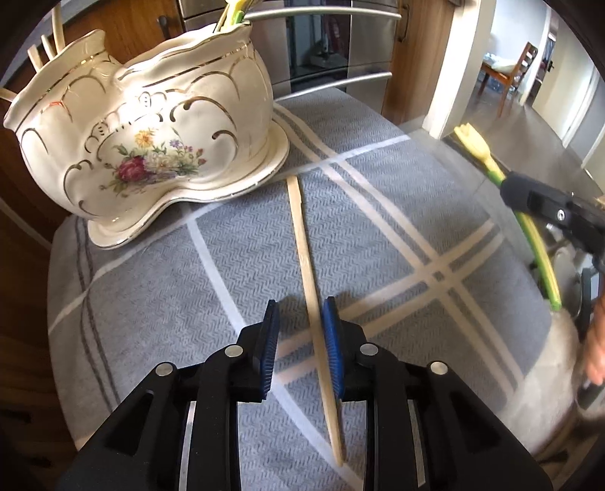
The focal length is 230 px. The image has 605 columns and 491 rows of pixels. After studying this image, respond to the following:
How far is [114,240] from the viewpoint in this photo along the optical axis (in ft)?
0.424

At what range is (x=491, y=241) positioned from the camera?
0.466 feet

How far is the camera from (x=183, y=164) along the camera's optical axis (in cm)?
11.3

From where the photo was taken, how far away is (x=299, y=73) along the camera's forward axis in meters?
0.432

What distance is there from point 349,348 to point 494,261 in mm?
143

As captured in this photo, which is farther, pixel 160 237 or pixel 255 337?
pixel 160 237

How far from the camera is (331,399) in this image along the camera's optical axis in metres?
0.105

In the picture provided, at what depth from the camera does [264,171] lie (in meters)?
0.147

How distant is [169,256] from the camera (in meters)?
0.148

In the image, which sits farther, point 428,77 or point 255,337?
point 428,77

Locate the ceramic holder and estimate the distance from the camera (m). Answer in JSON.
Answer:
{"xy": [144, 128], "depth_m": 0.086}

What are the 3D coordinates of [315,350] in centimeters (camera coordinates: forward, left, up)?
(11.8, -0.7, -5.5)

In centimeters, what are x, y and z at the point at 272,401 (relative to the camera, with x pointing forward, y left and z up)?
(10.5, 1.6, -8.2)

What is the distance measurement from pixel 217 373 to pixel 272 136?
0.156 metres

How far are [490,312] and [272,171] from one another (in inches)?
7.11

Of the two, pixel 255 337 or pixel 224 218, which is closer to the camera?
pixel 255 337

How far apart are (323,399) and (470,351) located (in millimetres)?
97

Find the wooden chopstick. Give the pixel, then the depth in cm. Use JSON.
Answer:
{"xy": [309, 272], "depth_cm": 13.8}

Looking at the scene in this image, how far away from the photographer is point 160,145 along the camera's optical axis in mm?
96
